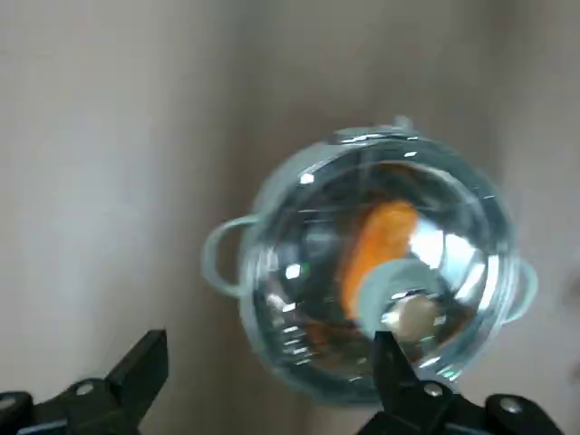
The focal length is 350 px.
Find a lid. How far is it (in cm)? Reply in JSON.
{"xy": [387, 236], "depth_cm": 35.5}
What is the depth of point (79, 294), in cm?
41.2
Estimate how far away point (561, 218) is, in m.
0.459
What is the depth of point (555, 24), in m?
0.403
